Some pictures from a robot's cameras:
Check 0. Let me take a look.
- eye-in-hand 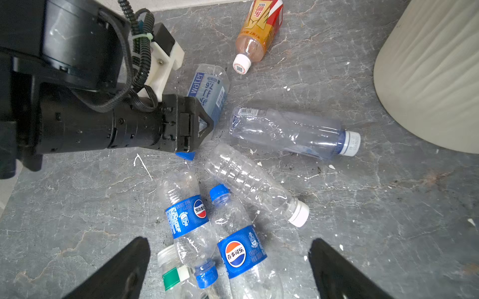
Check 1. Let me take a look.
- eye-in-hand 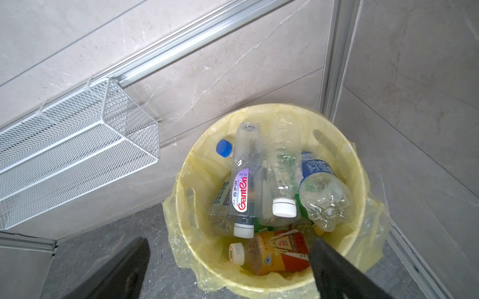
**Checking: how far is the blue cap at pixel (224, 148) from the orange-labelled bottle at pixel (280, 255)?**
Approximately 195 millimetres

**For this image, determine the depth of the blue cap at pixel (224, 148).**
Approximately 334 millimetres

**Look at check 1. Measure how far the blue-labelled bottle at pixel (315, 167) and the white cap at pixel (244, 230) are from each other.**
Approximately 136 millimetres

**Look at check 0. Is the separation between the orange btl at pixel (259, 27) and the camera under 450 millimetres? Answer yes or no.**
Yes

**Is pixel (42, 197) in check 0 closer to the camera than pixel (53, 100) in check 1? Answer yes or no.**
No

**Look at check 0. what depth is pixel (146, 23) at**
Approximately 173 millimetres

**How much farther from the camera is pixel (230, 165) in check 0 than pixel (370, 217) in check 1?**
71 millimetres

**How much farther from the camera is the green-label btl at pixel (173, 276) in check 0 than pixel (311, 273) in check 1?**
71 millimetres

